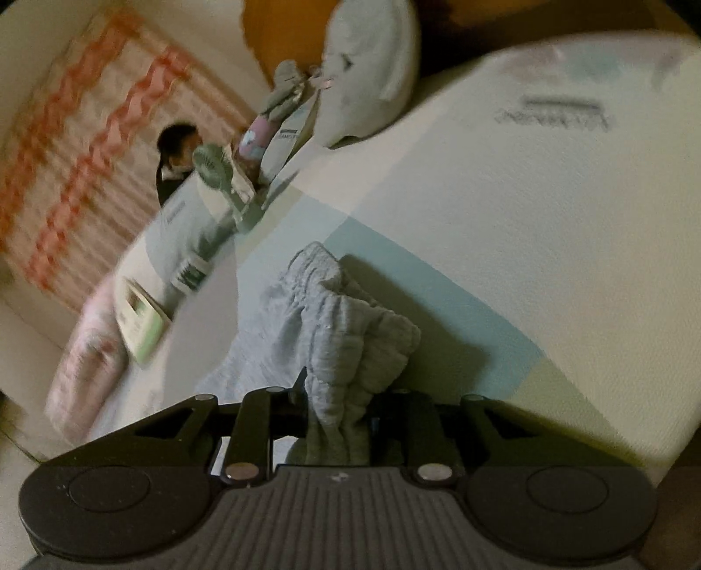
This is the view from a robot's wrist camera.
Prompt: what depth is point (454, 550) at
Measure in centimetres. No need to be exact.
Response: 4

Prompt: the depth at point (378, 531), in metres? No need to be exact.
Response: 0.04

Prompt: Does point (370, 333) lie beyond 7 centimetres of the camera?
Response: Yes

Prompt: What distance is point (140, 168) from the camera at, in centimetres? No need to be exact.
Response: 202

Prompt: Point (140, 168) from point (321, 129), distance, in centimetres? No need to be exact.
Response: 226

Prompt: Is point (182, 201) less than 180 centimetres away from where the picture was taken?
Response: Yes

